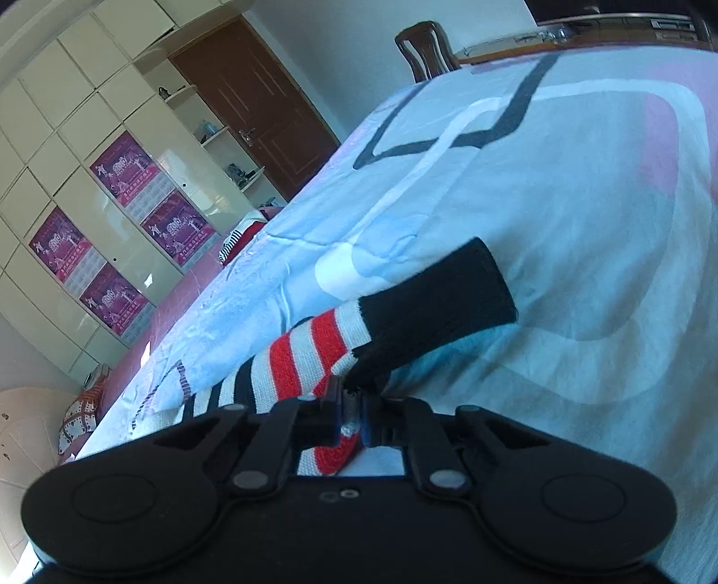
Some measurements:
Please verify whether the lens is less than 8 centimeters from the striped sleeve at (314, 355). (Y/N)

N

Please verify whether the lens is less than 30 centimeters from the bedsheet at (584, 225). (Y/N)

Y

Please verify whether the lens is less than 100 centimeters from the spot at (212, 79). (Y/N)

N

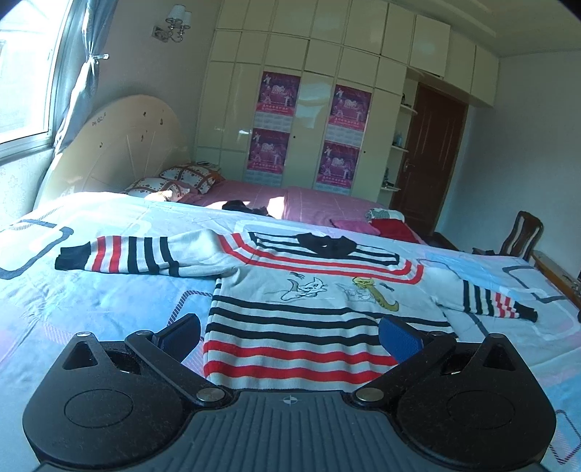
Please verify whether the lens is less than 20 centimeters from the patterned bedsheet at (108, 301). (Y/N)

N

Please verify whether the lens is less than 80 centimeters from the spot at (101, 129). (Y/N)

N

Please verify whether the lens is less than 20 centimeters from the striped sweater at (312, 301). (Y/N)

N

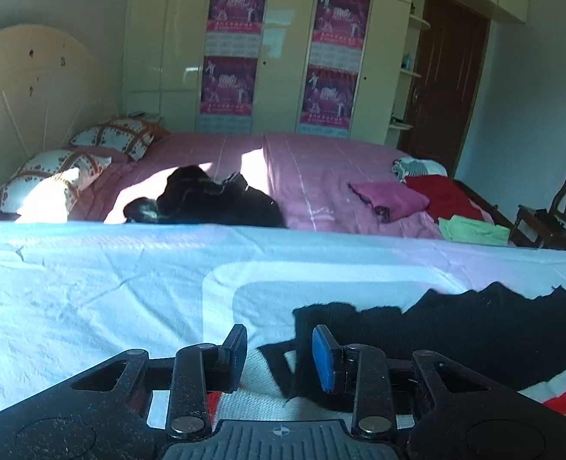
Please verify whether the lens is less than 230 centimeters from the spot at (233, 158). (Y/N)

Y

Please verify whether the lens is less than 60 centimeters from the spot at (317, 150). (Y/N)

N

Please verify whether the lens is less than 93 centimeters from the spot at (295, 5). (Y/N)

N

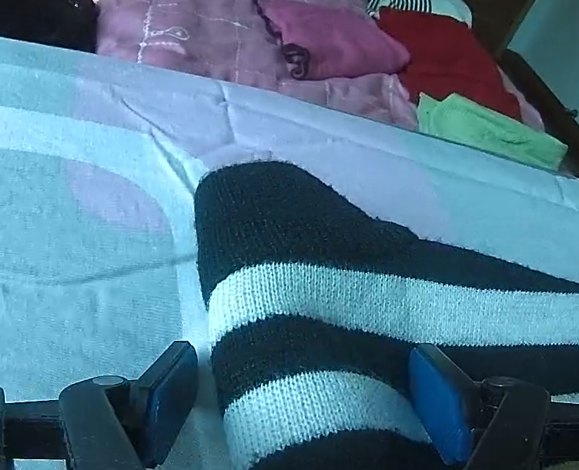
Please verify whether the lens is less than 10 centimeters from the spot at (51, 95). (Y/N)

N

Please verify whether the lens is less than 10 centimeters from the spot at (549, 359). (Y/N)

N

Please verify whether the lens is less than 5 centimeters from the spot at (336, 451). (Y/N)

N

